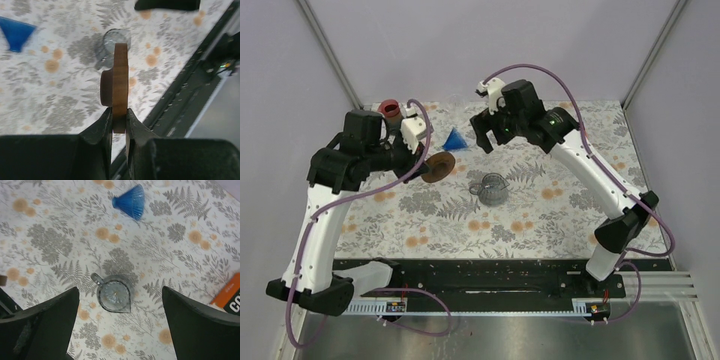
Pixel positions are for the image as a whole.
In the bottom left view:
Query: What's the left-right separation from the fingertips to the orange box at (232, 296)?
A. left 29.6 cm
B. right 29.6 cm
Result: B
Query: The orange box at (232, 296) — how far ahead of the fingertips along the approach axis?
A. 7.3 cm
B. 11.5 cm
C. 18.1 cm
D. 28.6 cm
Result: B
